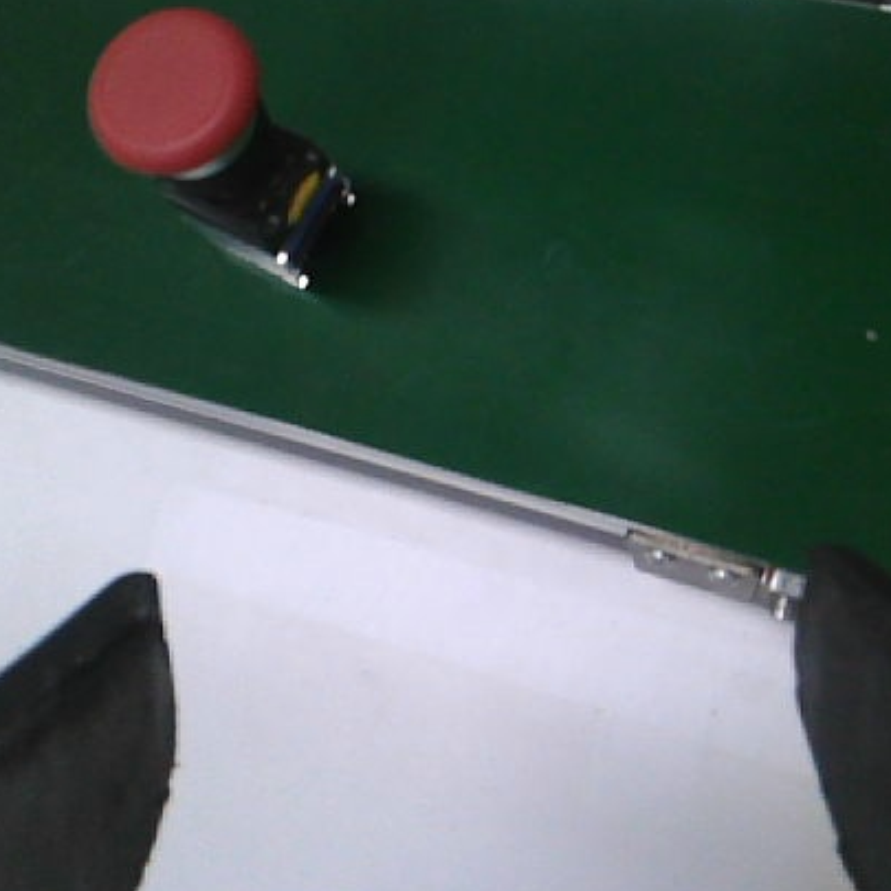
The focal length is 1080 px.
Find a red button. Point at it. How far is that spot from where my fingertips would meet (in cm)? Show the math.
Where the fingertips would meet: at (500, 645), depth ~ 11.7 cm
Red button: at (174, 86), depth ~ 23.1 cm
Forward = object depth - fingertip depth = 23.1 - 11.7 = 11.4 cm
Right of the fingertips ~ -6.6 cm
Down from the fingertips ~ -8.7 cm
Straight-line distance = sqrt(forward**2 + right**2 + down**2) = sqrt(11.4**2 + (-6.6)**2 + (-8.7)**2) = 15.8 cm
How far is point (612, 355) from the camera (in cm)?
27.6
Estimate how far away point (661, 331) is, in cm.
27.6
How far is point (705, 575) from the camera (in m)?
0.28
